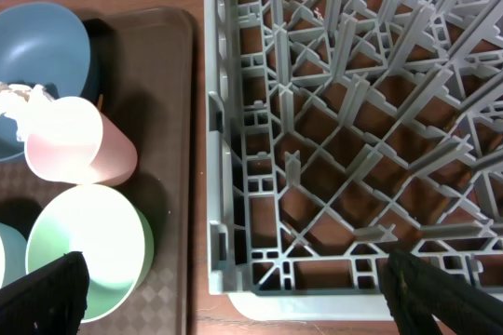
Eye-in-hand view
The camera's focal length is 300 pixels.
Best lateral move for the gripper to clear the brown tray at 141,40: right.
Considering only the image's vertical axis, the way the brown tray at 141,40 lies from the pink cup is up.
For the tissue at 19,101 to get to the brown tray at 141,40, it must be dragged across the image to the right.
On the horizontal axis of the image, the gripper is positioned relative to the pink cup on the right.
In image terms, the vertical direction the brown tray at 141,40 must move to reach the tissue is down.
